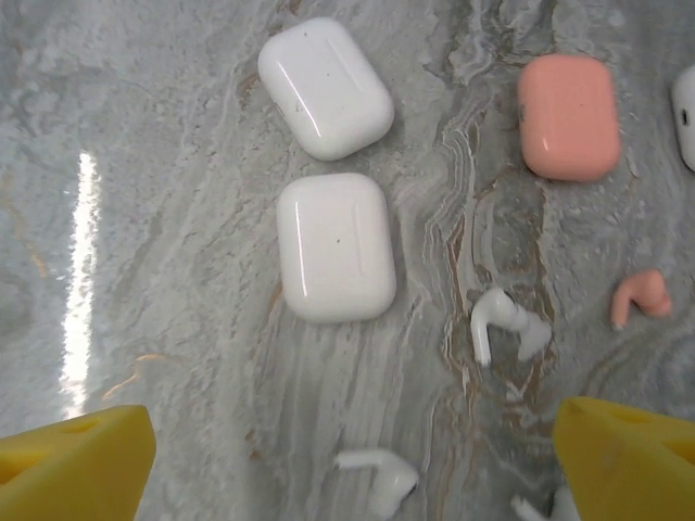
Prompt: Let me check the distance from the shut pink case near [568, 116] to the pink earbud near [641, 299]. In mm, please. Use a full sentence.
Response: The estimated distance from the pink earbud near [641, 299] to the shut pink case near [568, 116] is 89 millimetres.

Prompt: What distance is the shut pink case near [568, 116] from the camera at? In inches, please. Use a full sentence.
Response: The range from the camera to the shut pink case near [568, 116] is 7.4 inches.

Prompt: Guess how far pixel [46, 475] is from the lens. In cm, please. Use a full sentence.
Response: Looking through the camera, pixel [46, 475] is about 6.4 centimetres away.

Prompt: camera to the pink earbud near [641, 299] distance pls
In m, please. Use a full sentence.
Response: From where the picture was taken, the pink earbud near [641, 299] is about 0.190 metres away.

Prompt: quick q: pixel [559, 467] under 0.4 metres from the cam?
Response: yes

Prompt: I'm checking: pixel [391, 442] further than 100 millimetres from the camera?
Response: yes

